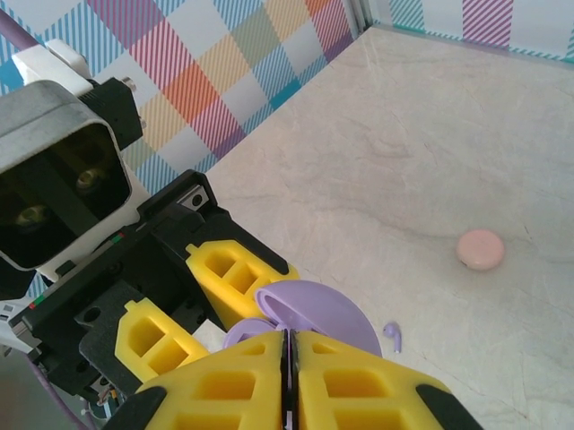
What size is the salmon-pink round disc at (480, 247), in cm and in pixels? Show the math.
Real size ~ 5.0 cm
Edge pixels: (480, 229), (480, 270)
Size in pixels = 270 - 229 = 41 px
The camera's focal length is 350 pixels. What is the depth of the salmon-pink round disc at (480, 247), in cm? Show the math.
Depth = focal length * real size / size in pixels = 350 * 5.0 / 41 = 42.7 cm
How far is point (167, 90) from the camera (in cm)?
66.2
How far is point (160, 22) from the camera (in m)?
0.598
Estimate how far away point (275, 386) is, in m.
0.063
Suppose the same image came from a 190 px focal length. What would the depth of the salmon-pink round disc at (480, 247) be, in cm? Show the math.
Depth = focal length * real size / size in pixels = 190 * 5.0 / 41 = 23.2 cm
